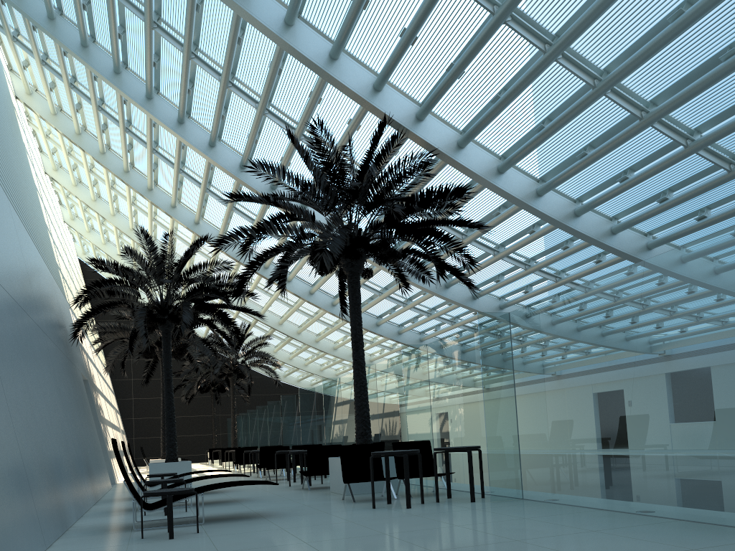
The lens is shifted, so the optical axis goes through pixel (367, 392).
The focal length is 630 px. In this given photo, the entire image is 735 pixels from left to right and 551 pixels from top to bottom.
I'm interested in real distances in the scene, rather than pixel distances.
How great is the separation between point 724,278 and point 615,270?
10833mm

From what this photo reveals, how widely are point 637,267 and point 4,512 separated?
6455 millimetres

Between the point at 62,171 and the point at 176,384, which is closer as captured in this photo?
the point at 62,171

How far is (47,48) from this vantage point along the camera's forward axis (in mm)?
18192

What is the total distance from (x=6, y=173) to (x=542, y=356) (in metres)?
10.7

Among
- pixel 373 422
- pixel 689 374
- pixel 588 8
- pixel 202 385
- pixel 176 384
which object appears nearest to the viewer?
pixel 689 374

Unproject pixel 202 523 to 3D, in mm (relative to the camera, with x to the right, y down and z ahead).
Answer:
(-2084, 1657, 7883)

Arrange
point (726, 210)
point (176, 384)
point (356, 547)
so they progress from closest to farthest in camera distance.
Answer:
point (356, 547)
point (726, 210)
point (176, 384)

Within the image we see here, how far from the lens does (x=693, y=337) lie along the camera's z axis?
592 cm

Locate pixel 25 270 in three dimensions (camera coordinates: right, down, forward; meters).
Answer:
(-6.02, -2.13, 11.02)

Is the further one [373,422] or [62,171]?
[62,171]

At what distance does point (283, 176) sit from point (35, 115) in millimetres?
16720

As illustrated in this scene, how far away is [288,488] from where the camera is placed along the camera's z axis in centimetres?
1318

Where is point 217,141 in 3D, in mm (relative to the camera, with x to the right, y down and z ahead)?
(-4024, -6730, 16825)

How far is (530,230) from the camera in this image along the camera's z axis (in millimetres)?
14460

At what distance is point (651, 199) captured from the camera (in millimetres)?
12364

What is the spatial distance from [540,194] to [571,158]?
3.16 feet

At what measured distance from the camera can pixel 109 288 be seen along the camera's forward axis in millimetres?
15408

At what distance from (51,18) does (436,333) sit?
49.0ft

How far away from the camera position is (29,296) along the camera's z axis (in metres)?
10.6

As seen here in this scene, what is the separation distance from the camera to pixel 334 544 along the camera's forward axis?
588cm

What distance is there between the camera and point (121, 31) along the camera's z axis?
48.6 feet

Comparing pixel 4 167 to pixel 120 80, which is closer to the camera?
pixel 4 167
